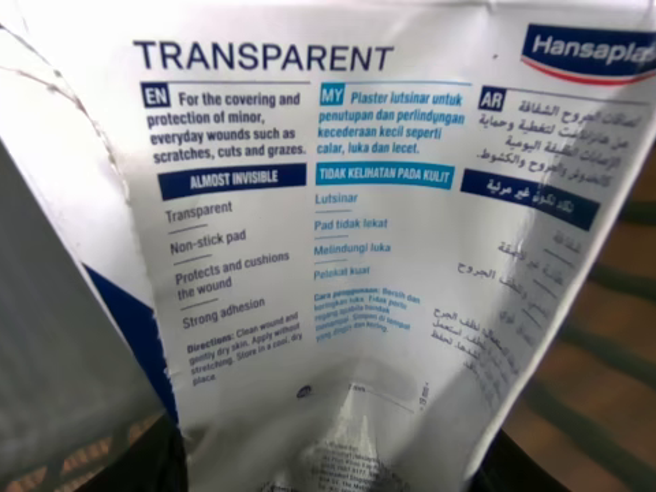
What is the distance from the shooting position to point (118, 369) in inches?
9.79

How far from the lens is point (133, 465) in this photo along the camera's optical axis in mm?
62

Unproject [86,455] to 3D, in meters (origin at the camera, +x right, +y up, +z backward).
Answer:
(-0.128, -0.111, -0.233)

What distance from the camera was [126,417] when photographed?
244 millimetres

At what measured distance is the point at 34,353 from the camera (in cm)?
23.6

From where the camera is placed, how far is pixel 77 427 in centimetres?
24.5

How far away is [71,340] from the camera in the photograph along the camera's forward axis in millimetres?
240

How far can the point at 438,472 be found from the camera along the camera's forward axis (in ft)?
0.226

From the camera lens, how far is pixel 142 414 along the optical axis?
24.6 cm

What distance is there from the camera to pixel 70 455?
0.234 meters
